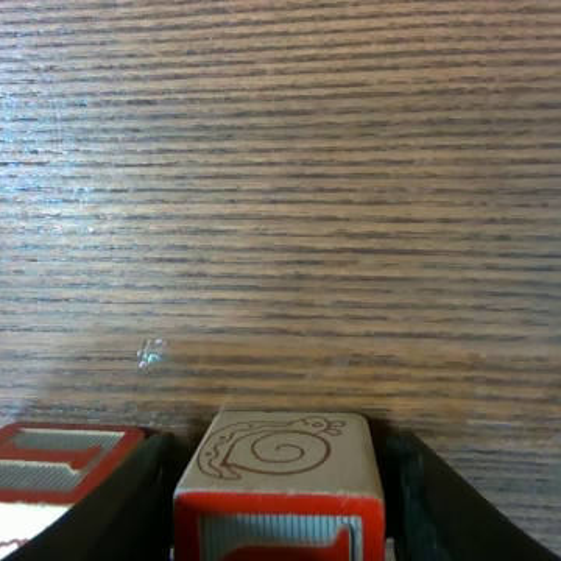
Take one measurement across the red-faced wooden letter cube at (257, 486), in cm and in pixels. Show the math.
Real size ≈ 3.0 cm
Opposite edges: (178, 486), (381, 486)
Apparent size = 381 - 178 = 203 px
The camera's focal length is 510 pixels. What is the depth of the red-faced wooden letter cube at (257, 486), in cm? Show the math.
Depth = focal length · real size / apparent size = 510 · 3.0 / 203 = 7.5 cm
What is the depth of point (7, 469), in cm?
8.5
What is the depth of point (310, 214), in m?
0.10
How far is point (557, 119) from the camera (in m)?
0.09
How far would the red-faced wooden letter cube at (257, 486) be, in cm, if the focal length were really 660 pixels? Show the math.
Depth = focal length · real size / apparent size = 660 · 3.0 / 203 = 9.8 cm
